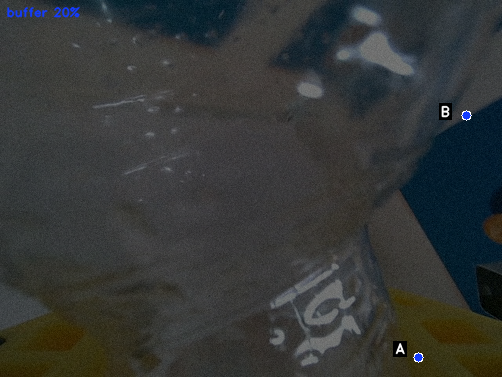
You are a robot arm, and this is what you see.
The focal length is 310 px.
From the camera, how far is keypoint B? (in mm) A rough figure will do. 624
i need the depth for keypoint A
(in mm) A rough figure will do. 66
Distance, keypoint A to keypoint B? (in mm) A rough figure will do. 712
